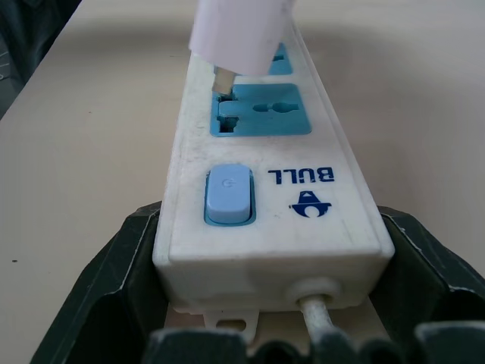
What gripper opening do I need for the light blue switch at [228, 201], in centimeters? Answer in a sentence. The true width of the light blue switch at [228, 201] is 1.0 cm.
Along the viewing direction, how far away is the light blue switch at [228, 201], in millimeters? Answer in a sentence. The estimated depth of the light blue switch at [228, 201] from the camera is 70 mm.
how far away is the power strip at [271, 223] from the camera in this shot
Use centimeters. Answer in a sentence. From where the picture was taken, the power strip at [271, 223] is about 6.9 cm away.
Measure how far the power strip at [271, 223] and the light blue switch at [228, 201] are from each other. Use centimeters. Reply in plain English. Straight-line distance, the power strip at [271, 223] to the light blue switch at [228, 201]: 1.1 cm.
